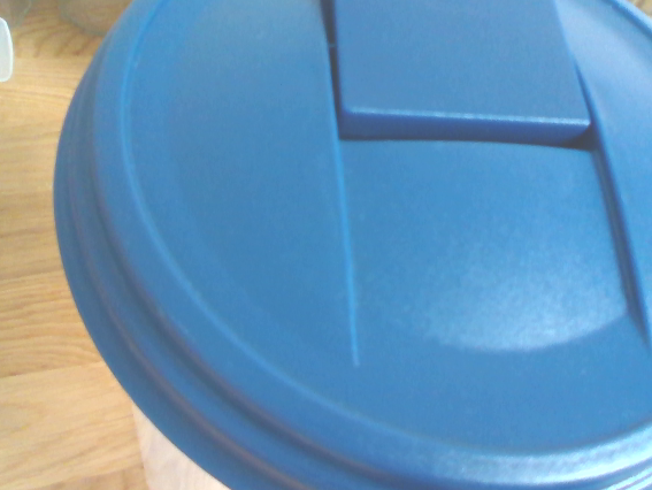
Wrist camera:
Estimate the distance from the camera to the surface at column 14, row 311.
32.3 centimeters
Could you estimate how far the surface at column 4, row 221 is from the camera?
34.8 centimeters
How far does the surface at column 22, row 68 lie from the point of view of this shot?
40.8 centimeters
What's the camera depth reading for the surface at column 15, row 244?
34.2 centimeters
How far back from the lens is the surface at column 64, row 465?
29.1 centimeters
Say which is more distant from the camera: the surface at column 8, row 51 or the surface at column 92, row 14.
the surface at column 92, row 14
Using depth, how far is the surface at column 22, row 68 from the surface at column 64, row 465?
23.7 centimeters
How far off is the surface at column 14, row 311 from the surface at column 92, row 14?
20.4 centimeters
